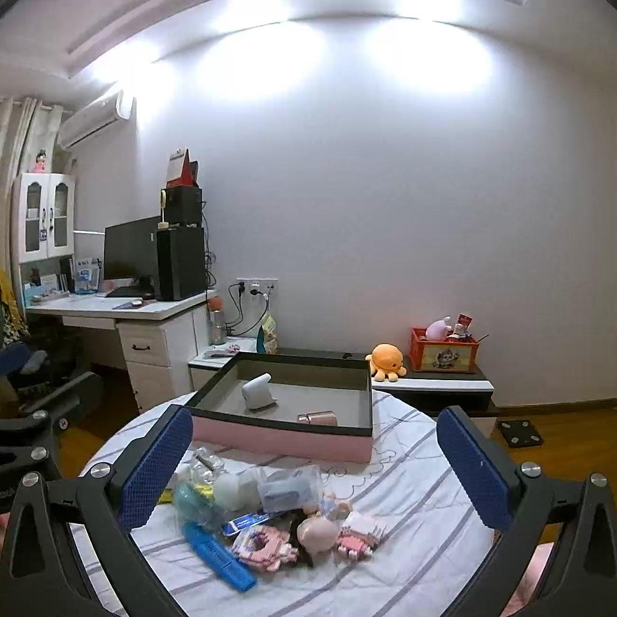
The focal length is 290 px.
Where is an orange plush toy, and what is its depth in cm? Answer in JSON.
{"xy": [385, 360], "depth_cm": 124.5}
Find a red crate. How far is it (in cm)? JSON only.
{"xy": [441, 356], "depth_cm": 127.3}
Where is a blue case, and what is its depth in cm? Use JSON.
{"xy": [219, 560], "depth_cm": 19.8}
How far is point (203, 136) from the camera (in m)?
1.39
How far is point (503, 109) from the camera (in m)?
1.04
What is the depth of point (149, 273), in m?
1.48
